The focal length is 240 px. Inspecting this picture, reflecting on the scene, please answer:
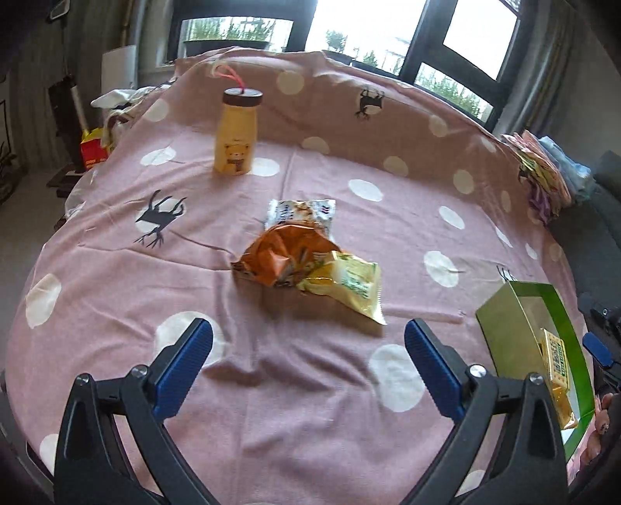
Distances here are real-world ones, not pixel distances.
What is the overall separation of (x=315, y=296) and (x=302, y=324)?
36 mm

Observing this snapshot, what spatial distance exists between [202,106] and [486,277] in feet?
2.22

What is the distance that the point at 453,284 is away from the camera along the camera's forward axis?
0.972ft

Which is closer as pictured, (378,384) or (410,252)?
(378,384)

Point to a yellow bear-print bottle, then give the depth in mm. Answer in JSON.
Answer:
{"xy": [235, 131], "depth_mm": 306}

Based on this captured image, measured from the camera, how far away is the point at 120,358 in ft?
0.45

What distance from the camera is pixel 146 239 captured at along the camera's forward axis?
0.728 ft

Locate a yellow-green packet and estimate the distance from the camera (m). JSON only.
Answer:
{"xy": [349, 285], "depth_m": 0.225}

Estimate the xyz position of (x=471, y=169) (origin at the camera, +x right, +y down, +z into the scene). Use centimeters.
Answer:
(43.5, -23.0, 51.2)

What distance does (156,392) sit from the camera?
0.182 ft

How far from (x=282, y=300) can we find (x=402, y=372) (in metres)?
0.14

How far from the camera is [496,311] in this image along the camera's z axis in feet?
0.75

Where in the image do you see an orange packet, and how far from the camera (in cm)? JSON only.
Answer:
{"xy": [285, 253], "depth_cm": 20.6}

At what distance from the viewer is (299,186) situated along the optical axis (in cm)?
36.5

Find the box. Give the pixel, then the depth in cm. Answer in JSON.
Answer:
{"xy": [504, 330], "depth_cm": 20.9}

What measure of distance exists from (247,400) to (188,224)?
20.5 centimetres

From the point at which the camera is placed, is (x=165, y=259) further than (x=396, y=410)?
Yes

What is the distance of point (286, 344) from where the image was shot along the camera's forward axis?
0.632ft

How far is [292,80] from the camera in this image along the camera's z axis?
1.454ft

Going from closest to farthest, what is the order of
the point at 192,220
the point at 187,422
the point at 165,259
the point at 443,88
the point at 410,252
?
the point at 187,422, the point at 165,259, the point at 192,220, the point at 410,252, the point at 443,88

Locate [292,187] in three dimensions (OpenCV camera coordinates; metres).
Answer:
(-0.029, -0.102, 0.358)
